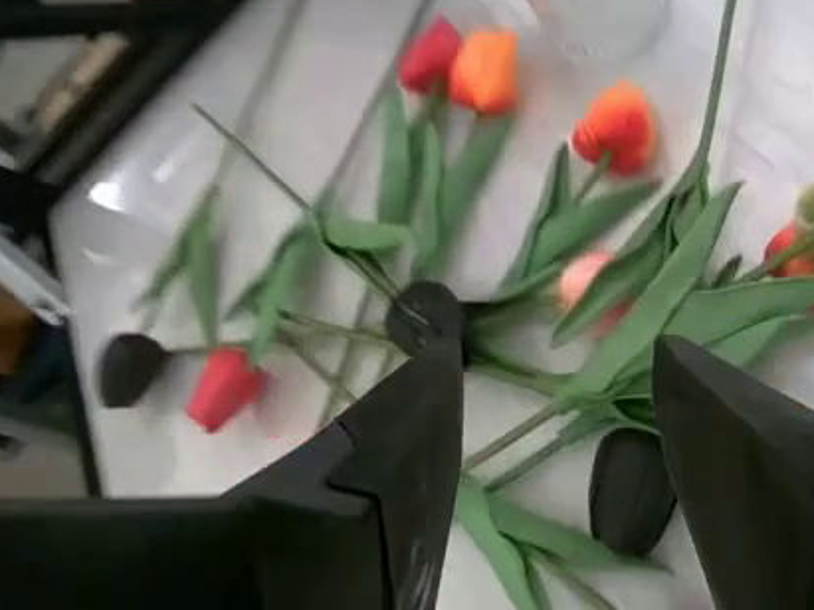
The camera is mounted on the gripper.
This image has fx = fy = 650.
If I flick the leaf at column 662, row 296 sideways toward whichever left-or-right border of the image is closest, does it go left or right?
a: right
b: left
a
From the middle of the image, which direction, right or left, should a sideways sweep go so that it meets the leaf on its way to the border?
a: right
b: left
a
